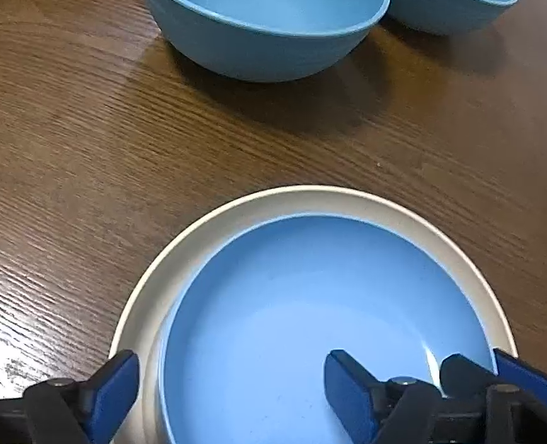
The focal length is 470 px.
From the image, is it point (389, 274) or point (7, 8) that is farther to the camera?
point (7, 8)

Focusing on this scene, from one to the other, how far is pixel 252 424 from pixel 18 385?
108 millimetres

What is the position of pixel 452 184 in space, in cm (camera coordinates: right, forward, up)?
(12.0, 30.0, 2.6)

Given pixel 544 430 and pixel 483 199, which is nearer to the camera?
pixel 544 430

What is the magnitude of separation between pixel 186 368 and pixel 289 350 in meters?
0.05

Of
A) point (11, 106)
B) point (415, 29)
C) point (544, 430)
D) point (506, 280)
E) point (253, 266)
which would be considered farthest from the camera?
point (415, 29)

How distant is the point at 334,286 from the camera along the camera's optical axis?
0.21 meters

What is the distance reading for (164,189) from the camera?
9.65 inches

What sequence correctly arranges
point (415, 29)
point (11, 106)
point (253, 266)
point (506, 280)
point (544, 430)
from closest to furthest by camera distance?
point (544, 430), point (253, 266), point (11, 106), point (506, 280), point (415, 29)

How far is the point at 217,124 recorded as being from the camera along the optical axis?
0.894ft

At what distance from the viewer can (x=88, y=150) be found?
0.24 m

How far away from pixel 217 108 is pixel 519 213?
22.2 centimetres

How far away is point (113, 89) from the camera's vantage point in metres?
0.27

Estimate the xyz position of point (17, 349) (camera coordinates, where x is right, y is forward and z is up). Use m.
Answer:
(-0.118, 0.189, -0.059)

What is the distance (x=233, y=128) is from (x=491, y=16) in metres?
0.23

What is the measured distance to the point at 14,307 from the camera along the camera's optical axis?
0.648 ft

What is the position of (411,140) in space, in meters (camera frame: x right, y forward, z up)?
(0.094, 0.307, 0.055)

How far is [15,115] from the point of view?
24.3 cm

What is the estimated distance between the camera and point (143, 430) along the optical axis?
177 millimetres

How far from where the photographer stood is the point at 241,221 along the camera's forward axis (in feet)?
0.72

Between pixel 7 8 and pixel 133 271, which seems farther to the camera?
pixel 7 8

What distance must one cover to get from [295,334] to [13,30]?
0.27m

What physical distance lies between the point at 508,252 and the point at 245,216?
0.18 metres
